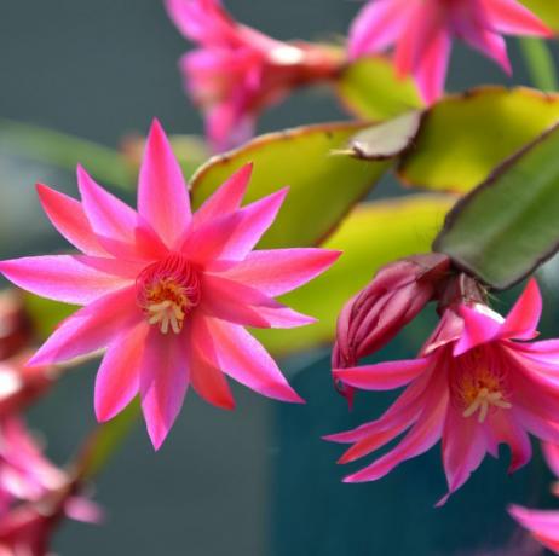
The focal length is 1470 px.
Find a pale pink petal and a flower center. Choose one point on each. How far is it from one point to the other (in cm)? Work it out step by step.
Pale pink petal: at (162, 189), depth ≈ 18.3 cm
Flower center: at (168, 291), depth ≈ 18.9 cm
Offset across the image ≈ 1.3 cm
Depth offset = 18.9 − 18.3 = 0.6 cm
Total distance = √(offset across the image² + depth offset²) = √(1.3² + 0.6²) = 1.4 cm
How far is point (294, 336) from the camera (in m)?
0.274
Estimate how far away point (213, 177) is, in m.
0.218
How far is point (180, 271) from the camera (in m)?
0.190
